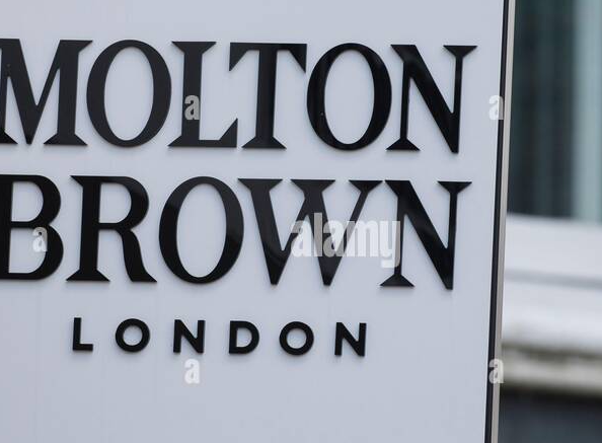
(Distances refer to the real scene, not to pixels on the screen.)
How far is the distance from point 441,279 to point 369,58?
42 centimetres

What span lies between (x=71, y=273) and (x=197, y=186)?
0.25 meters

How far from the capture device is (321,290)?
791 centimetres

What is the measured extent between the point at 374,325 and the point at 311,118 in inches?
14.6

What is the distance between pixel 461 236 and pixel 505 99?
0.85 feet

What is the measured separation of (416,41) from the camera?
8113 mm

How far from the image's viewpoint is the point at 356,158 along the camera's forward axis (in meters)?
7.95

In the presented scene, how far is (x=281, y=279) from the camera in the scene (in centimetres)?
793

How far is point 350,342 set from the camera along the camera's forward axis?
7865 millimetres

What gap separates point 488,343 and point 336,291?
26cm

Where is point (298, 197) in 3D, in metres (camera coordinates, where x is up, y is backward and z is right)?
(0.04, -7.93, 0.00)

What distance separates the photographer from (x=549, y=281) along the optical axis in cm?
1548

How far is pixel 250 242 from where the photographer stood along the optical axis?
7939 millimetres

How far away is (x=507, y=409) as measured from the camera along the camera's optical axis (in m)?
15.1

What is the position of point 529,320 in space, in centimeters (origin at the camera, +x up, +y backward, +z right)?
(-31, -1507, 71)

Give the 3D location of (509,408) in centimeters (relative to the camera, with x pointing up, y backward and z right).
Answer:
(-58, -1509, 65)

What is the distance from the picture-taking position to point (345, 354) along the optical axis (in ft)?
25.8

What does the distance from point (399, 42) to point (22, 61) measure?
0.63 metres
